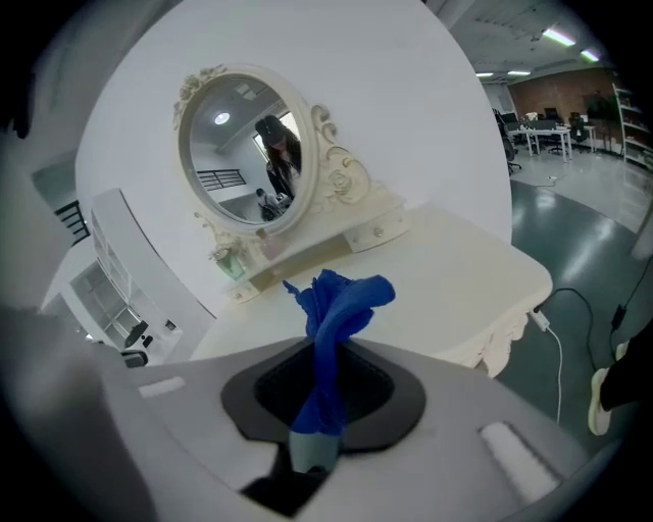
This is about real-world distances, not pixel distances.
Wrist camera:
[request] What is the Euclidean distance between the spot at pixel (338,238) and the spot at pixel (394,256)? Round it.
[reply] ~0.21 m
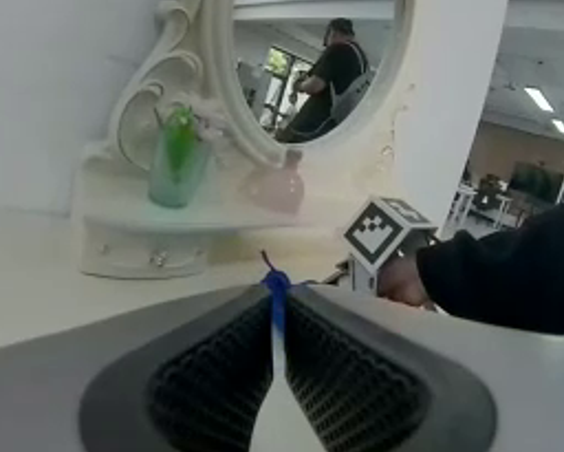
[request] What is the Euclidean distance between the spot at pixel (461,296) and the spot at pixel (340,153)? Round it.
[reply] ~0.45 m
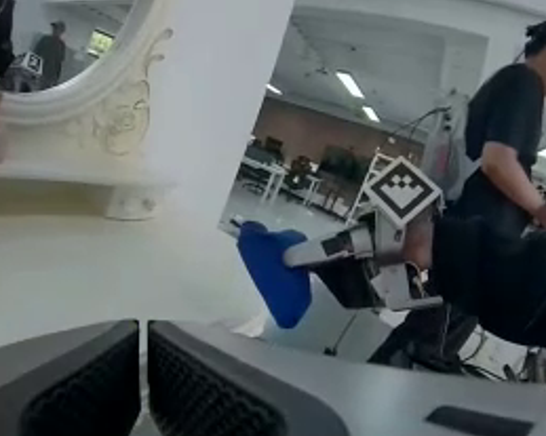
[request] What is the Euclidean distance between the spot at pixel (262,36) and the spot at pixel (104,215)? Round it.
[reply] ~0.79 m
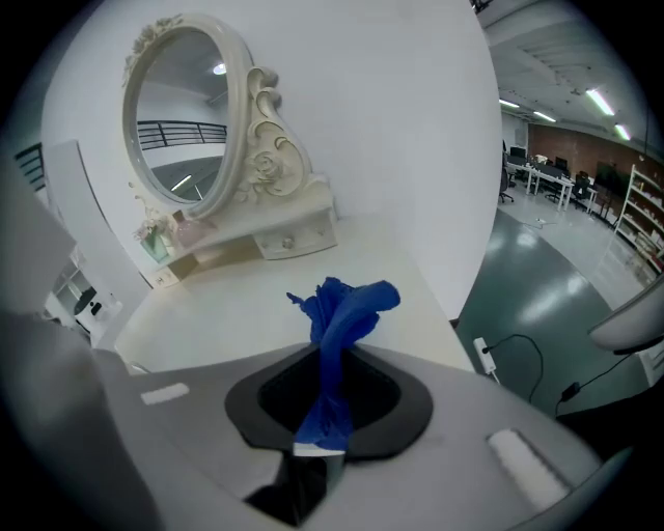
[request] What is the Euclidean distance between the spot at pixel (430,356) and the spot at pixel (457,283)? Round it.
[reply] ~0.62 m
